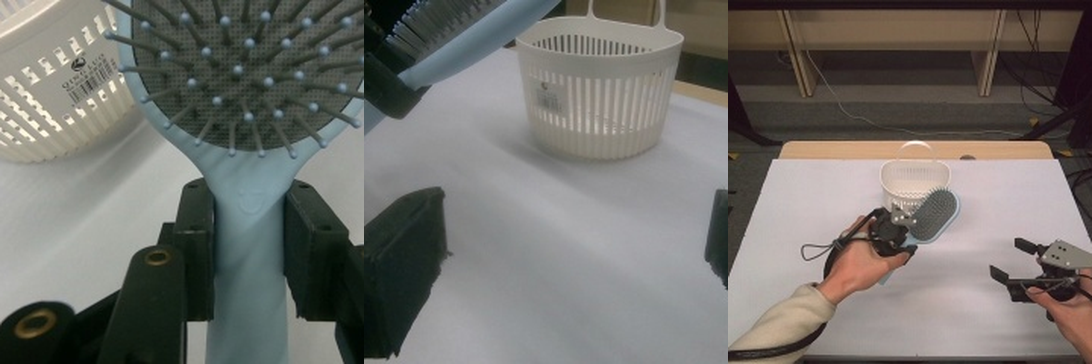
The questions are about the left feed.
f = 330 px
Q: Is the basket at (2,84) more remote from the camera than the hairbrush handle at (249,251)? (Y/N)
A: Y
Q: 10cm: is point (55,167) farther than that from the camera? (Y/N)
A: Y
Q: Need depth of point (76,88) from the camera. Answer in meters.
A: about 0.177m
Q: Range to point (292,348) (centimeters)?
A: about 16.9cm
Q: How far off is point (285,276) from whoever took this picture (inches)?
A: about 3.5in
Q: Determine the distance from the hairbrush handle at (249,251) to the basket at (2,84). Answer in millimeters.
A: about 130mm
